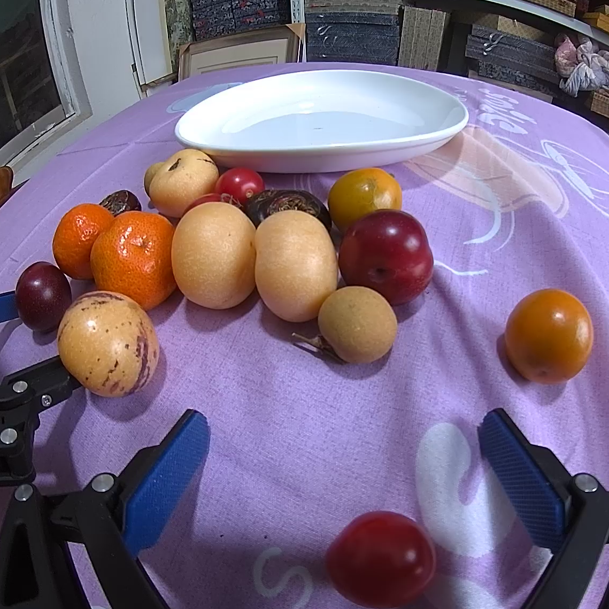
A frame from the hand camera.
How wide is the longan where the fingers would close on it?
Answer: 2.9 cm
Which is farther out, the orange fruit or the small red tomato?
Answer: the orange fruit
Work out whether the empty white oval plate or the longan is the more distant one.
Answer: the empty white oval plate
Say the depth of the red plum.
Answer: 12.2 cm
